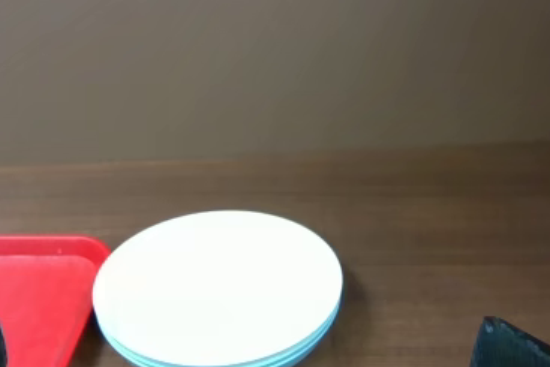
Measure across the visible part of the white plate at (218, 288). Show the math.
Actual size ≈ 17.5 cm
Opposite edges: (95, 289), (340, 289)
Apparent size = 340 - 95 = 245 px
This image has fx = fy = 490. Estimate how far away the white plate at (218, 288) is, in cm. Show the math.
Depth = focal length × actual size / apparent size = 490 × 17.5 / 245 = 35.0 cm
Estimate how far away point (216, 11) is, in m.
0.56
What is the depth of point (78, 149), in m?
0.63
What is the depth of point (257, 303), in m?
0.36
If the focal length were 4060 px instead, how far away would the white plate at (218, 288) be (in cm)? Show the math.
Depth = focal length × actual size / apparent size = 4060 × 17.5 / 245 = 290.0 cm
